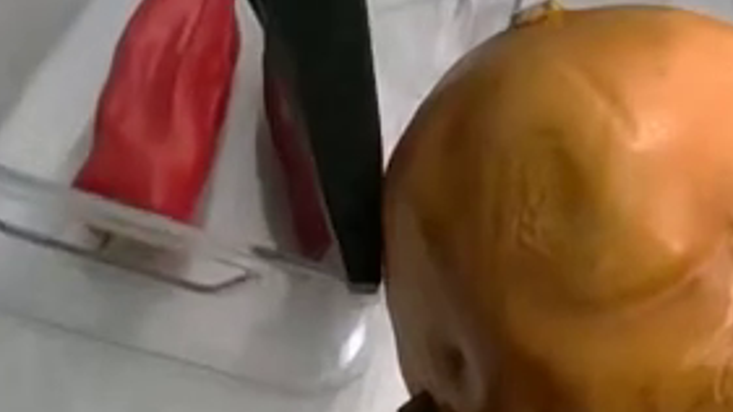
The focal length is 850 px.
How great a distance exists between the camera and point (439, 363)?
99mm

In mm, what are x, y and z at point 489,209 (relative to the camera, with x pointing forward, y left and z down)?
(91, -13, 0)

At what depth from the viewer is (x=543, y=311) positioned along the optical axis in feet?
0.28

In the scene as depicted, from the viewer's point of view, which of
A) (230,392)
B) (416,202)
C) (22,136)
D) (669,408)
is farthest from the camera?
(22,136)

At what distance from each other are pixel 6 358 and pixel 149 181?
72 mm

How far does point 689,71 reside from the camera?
0.09 meters

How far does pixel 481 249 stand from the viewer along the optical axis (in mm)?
91

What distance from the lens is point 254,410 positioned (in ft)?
0.94

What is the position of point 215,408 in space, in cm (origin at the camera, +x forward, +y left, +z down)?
(28.6, 4.7, 6.6)

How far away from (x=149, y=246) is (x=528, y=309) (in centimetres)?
24.3

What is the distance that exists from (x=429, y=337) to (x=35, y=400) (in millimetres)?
213

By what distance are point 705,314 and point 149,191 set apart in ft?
0.84

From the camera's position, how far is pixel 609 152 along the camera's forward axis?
0.276ft

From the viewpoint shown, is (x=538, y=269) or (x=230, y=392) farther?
(x=230, y=392)

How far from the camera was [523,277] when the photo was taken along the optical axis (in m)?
0.09

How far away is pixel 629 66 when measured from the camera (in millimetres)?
88

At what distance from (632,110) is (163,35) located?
0.28m

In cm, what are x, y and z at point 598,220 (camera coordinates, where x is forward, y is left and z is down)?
(8.3, -2.3, 0.1)

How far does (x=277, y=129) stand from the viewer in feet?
1.13

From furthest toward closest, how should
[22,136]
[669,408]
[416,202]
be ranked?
[22,136] > [416,202] > [669,408]

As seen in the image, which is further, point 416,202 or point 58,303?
point 58,303

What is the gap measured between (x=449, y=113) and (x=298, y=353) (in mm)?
211
